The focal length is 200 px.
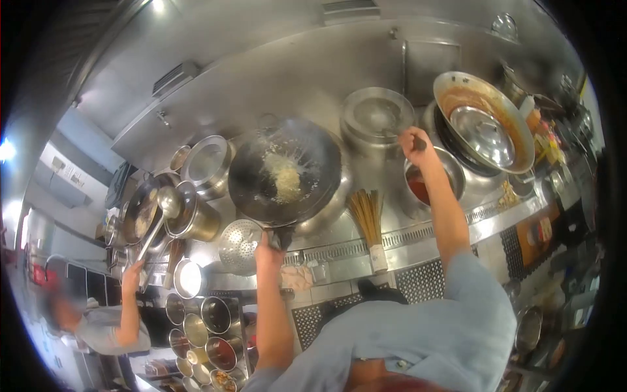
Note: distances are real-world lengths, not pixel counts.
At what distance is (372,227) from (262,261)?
38.3cm

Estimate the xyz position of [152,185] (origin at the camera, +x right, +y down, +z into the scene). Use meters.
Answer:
(-0.918, -0.078, 0.955)

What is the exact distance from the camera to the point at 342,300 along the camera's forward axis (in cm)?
126.7

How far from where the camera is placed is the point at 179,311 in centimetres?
72.5

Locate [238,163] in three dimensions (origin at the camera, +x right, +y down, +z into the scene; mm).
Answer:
(-275, -143, 798)

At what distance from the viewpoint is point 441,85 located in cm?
59.8

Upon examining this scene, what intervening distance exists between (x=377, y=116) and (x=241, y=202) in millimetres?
650

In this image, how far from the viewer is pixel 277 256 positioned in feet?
1.756

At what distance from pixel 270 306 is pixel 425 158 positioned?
524 millimetres

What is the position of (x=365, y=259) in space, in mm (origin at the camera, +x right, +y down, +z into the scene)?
(217, 219, 666)

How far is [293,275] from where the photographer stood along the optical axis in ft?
2.248

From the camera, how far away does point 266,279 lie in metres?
0.481

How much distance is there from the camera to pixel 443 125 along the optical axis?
679 millimetres

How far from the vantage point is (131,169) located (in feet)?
4.568

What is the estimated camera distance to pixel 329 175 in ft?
2.302

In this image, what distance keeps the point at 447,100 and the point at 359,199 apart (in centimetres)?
60.8

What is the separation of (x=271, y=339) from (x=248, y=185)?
1.890 feet

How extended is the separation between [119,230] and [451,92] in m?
2.120
